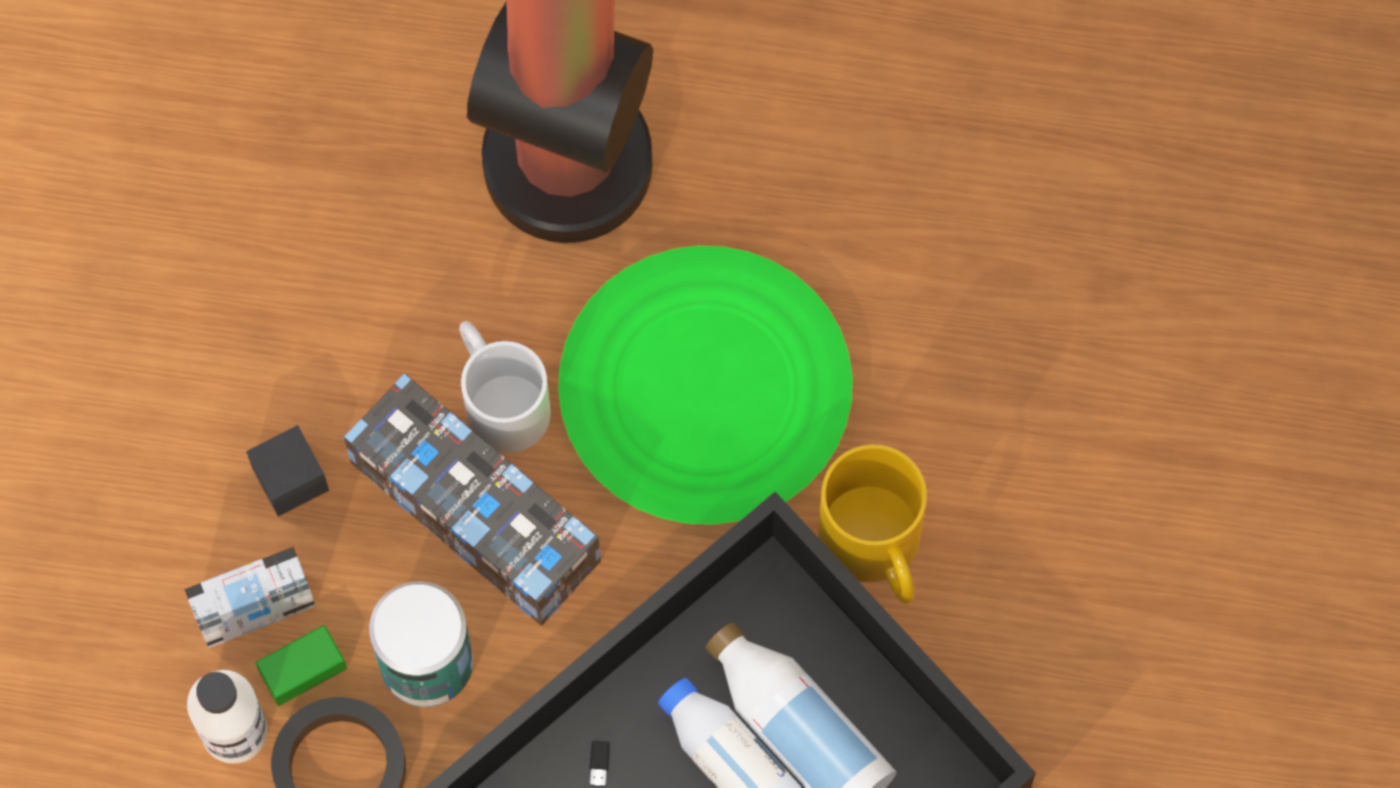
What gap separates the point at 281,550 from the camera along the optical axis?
10.710 ft

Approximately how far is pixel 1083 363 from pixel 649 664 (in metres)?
0.43

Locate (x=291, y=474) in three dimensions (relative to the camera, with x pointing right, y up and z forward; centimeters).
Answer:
(-32.3, -6.4, 323.6)

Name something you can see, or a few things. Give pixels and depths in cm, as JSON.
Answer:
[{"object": "USB stick", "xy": [599, 762], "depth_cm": 319.6}, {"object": "mug", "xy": [504, 392], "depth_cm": 330.1}]

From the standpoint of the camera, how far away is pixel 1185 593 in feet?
10.66

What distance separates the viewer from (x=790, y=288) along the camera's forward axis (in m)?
3.32

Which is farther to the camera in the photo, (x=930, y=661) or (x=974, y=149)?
(x=974, y=149)

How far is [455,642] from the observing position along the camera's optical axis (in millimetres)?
3126

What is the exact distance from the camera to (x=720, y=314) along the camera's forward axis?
3.32 metres

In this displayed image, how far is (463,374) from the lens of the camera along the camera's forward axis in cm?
322.6

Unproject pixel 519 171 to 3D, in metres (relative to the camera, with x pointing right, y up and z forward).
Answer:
(-0.147, 0.181, 3.328)

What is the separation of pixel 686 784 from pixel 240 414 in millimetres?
472

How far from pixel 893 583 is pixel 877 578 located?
25mm

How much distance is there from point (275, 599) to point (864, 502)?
0.47 meters

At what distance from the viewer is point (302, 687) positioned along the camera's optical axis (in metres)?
3.21

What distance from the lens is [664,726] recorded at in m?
3.21
